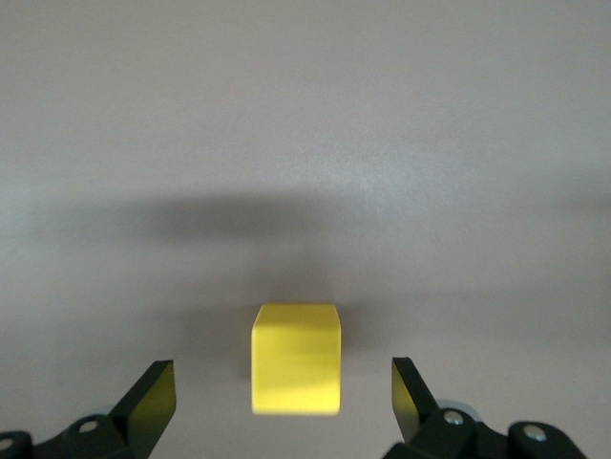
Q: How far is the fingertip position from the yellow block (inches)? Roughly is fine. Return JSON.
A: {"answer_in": 1}
